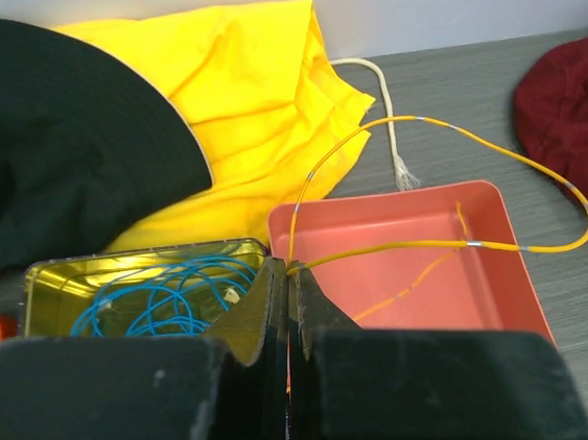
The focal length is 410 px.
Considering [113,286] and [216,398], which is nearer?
[216,398]

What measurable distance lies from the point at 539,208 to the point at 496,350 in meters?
0.402

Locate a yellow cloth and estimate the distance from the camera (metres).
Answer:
(254,84), 0.332 metres

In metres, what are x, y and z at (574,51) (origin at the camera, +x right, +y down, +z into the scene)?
(0.289, -0.173, 0.416)

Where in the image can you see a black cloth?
[55, 137]

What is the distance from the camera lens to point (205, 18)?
32.7 cm

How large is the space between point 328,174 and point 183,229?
5.28 inches

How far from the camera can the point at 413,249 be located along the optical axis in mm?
356

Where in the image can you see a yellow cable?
(473, 244)

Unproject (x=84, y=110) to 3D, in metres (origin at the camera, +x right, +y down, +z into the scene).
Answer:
(-0.164, -0.086, 0.319)

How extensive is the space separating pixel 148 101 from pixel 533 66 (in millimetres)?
394

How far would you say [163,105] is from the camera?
0.324 metres

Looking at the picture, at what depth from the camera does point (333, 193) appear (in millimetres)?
377

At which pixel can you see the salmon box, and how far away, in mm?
(379,201), 323 mm

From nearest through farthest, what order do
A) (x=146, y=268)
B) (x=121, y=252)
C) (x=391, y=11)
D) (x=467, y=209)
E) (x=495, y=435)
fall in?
(x=495, y=435) → (x=121, y=252) → (x=146, y=268) → (x=467, y=209) → (x=391, y=11)

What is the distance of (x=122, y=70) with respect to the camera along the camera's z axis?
0.321 m

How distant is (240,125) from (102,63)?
0.382 feet

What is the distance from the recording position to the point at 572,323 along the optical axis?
0.335 metres

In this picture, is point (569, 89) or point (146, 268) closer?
point (146, 268)

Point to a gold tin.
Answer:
(118,265)

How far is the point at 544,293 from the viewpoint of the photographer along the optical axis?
345 millimetres

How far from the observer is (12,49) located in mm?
309
